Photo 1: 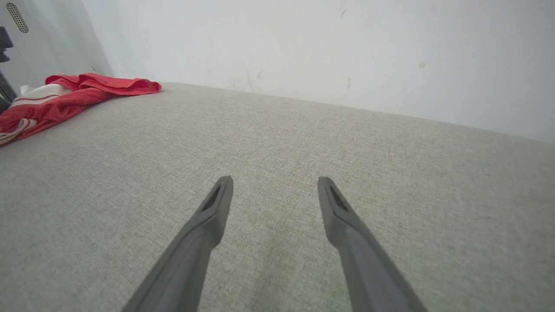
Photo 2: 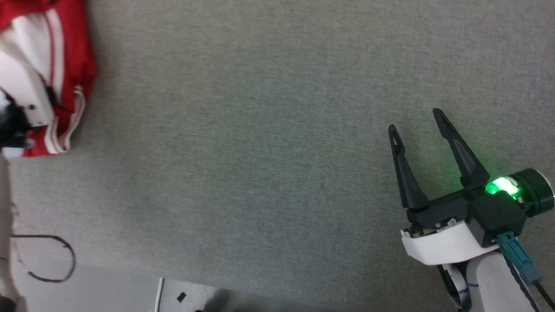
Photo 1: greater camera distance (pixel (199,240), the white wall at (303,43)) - The white wall at (303,43)
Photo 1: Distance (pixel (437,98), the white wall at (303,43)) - 0.289 meters
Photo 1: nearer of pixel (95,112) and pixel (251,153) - Pixel (251,153)
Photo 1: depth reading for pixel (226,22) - 0.517 meters
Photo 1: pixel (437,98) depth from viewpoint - 0.389 meters
